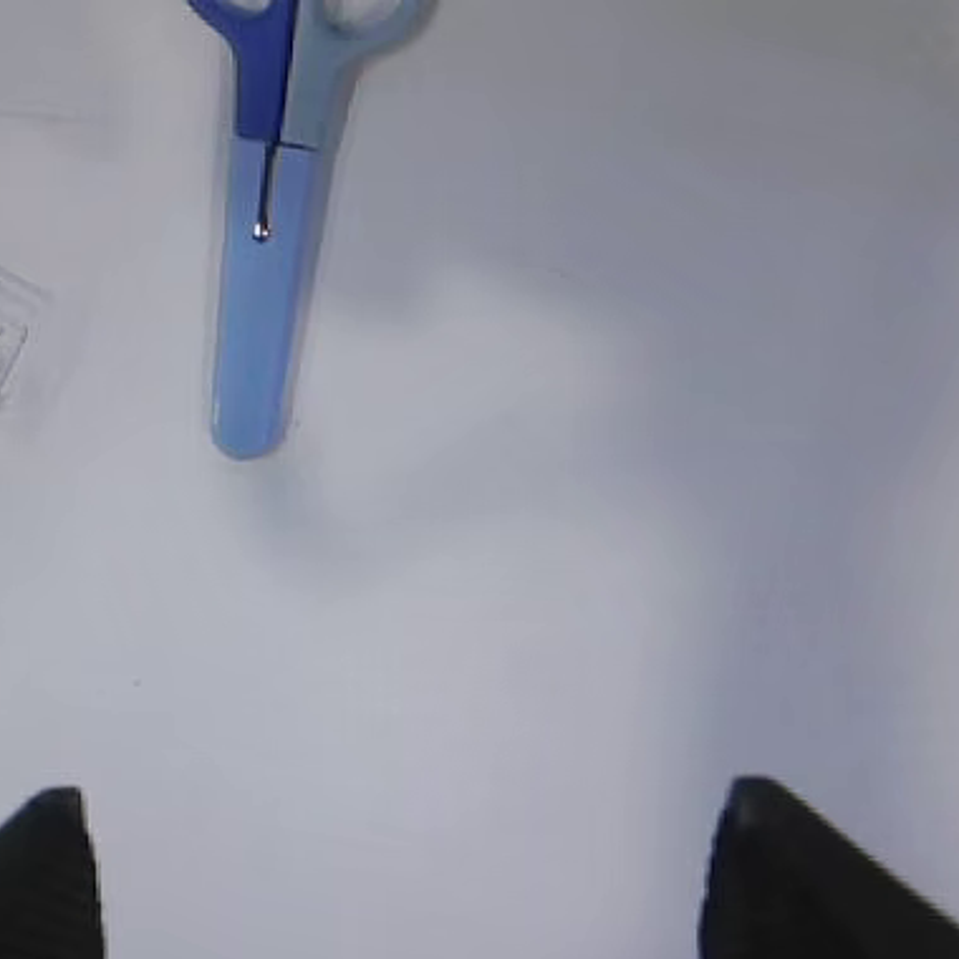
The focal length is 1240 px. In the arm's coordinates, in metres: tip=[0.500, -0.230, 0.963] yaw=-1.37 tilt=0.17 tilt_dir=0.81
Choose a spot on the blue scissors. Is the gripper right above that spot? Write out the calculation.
Blue scissors: at (273, 205)
Where the gripper would land: (455, 461)
Offset right in the image ≈ -0.041 m
Offset up in the image ≈ 0.056 m
Image right, in the arm's axes = (cos(yaw), sin(yaw)) = (cos(-1.37), sin(-1.37)) = (0.199, -0.980)
Image up, in the arm's axes = (-sin(yaw), cos(yaw)) = (0.980, 0.199)
Move = offset right · image right + offset up · image up = -0.041 · (0.199, -0.980) + 0.056 · (0.980, 0.199) = (0.047, 0.051) m
Target = tip + move = (0.500, -0.230) + (0.047, 0.051) = (0.547, -0.179) m
Distance to move = √(0.047² + 0.051²) = 0.069 m
Lined up (within 0.02 m)? 0.069 ≥ 0.02, so no
